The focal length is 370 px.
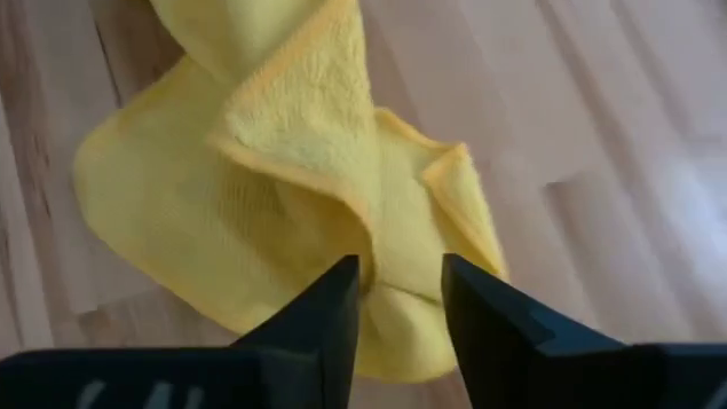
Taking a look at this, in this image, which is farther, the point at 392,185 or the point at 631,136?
the point at 631,136

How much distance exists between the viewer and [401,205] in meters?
0.157

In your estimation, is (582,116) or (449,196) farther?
(582,116)

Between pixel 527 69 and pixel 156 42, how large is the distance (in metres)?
0.191

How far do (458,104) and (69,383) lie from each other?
18.6cm

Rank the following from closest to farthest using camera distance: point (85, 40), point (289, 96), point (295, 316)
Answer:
point (295, 316), point (289, 96), point (85, 40)

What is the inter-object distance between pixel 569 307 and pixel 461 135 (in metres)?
0.096

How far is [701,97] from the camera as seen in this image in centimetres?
20.7

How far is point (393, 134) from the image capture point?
167 mm

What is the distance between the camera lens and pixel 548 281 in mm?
174

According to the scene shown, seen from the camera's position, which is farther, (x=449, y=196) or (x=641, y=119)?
(x=641, y=119)

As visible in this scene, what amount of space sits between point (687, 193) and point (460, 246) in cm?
13.5

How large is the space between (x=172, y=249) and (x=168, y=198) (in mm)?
21

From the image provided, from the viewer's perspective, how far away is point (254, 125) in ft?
0.435

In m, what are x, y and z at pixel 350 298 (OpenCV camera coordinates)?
(-0.003, 0.020, 0.080)

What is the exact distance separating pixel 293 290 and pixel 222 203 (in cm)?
4.6

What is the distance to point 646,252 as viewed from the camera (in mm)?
182

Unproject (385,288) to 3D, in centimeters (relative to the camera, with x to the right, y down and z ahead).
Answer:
(0.9, 3.3, 14.6)

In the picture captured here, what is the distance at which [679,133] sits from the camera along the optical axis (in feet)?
0.657

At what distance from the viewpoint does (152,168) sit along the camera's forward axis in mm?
157

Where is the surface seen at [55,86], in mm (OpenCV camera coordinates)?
(-142, -54, 170)

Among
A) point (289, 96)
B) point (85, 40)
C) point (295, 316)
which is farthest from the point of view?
point (85, 40)

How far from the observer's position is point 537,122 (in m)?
0.193
